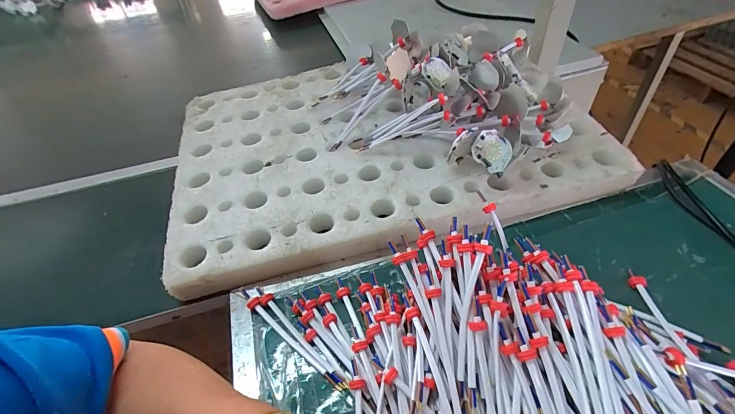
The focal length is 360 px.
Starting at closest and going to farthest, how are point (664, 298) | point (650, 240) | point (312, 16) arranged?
point (664, 298), point (650, 240), point (312, 16)

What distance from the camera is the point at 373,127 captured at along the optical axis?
1.649 ft

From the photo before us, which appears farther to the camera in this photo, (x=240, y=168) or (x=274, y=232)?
(x=240, y=168)

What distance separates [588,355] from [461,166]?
0.804ft

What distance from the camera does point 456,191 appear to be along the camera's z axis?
0.420 meters

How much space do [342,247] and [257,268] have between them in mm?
89

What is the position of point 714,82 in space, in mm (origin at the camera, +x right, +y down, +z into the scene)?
(1721, -618, 1811)

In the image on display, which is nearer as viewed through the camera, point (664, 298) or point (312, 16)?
point (664, 298)

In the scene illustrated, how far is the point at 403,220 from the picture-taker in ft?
1.294

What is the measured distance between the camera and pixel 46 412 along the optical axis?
203mm

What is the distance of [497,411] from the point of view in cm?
26.0

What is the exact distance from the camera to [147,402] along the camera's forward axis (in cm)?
24.0

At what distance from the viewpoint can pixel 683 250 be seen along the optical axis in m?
0.380

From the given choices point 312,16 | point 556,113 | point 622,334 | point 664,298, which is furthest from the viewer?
point 312,16

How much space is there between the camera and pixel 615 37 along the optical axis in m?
0.761

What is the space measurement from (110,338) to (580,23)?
0.896m

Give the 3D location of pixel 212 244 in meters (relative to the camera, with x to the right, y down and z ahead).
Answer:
(-0.168, 0.041, 0.395)

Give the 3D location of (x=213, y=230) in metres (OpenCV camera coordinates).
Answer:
(-0.171, 0.026, 0.404)

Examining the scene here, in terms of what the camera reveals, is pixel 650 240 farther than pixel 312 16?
No

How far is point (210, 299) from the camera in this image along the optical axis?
392 mm

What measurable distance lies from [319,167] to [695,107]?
7.443ft

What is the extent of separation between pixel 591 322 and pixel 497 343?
74 millimetres

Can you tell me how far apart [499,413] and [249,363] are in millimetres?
214
